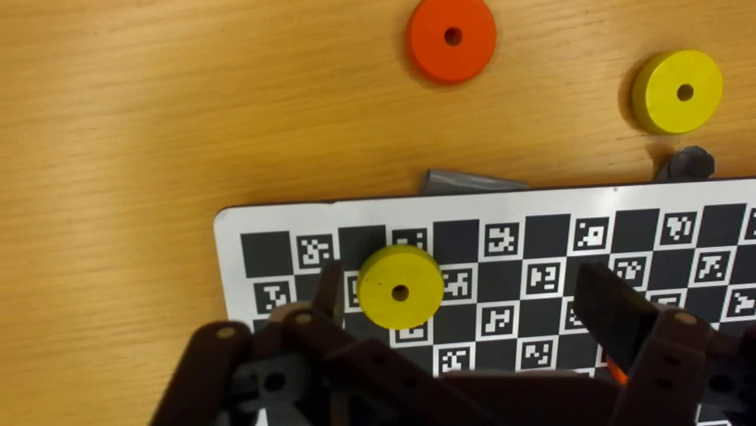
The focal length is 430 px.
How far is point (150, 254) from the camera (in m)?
0.196
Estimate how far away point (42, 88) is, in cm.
17.7
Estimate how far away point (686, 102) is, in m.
0.190
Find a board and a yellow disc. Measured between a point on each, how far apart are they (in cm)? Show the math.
Board: at (499, 280), depth ≈ 19.3 cm
Yellow disc: at (402, 274), depth ≈ 17.8 cm
Offset in the image plane ≈ 4.4 cm
Depth offset = 19.3 - 17.8 = 1.5 cm
Straight-line distance = sqrt(offset in the image plane^2 + depth offset^2) = sqrt(4.4^2 + 1.5^2) = 4.6 cm
